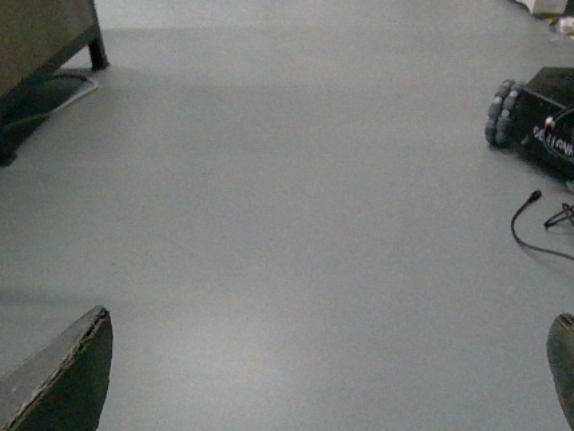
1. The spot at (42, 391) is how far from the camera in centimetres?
Approximately 7.5 cm
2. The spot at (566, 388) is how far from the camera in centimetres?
Approximately 9.4 cm
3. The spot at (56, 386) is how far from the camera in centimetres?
Approximately 7.8 cm
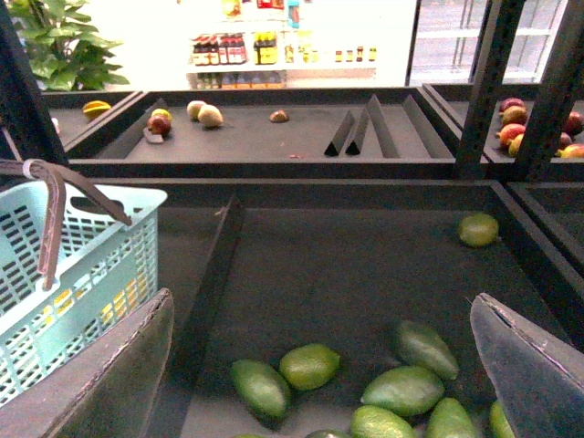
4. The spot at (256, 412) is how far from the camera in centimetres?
Approximately 46.2 cm
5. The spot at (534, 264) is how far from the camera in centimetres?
Approximately 66.5 cm
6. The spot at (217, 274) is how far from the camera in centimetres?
Approximately 66.7 cm
